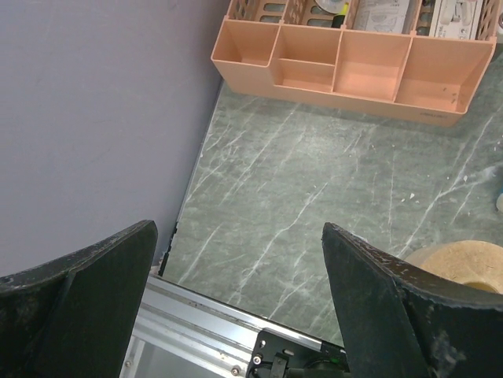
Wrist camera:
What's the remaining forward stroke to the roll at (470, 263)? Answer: 5.0 cm
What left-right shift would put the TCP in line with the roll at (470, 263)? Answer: right by 19.9 cm
